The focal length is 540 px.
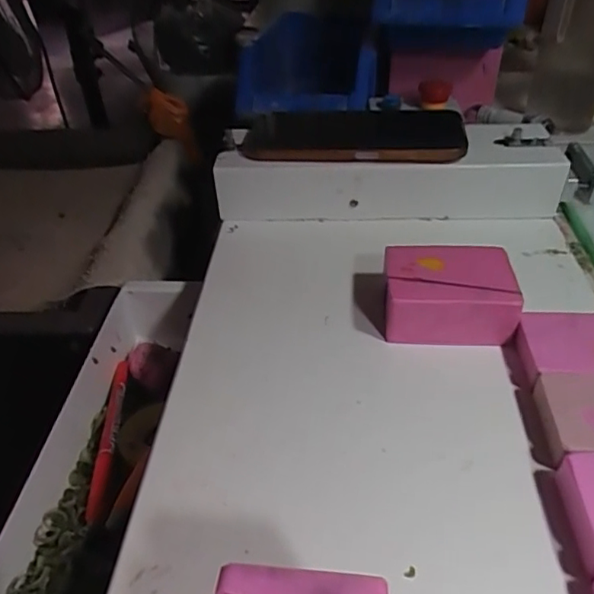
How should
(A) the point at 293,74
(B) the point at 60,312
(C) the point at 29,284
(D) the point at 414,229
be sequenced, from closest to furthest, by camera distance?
(D) the point at 414,229
(B) the point at 60,312
(C) the point at 29,284
(A) the point at 293,74

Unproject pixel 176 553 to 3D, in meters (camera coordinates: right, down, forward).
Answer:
(-0.051, 0.109, 0.227)

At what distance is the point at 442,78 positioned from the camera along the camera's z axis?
1.527ft

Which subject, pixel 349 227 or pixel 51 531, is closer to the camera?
pixel 51 531

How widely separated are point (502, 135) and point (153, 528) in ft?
1.154

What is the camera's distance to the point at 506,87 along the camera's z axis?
62.1cm

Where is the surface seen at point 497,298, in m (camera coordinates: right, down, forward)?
(0.107, 0.001, 0.285)

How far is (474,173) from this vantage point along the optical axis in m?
0.373

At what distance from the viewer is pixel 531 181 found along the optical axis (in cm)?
37.1

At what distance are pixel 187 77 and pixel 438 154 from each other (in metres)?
0.643

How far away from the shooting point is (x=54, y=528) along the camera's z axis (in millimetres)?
312

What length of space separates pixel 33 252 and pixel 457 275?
499 millimetres

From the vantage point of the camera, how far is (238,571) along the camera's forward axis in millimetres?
154

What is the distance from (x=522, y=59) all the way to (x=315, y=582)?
2.235 ft

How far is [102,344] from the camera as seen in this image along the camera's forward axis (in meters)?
0.415

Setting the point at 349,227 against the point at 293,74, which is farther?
the point at 293,74

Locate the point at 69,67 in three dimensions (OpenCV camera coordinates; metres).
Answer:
(-0.563, -0.569, 1.328)

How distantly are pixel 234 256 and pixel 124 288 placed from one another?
0.106 metres

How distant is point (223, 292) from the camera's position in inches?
14.29

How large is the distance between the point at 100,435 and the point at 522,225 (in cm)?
33.7

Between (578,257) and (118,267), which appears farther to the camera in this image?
(118,267)

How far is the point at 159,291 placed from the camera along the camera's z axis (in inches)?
17.09

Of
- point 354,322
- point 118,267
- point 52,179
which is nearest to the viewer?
point 354,322
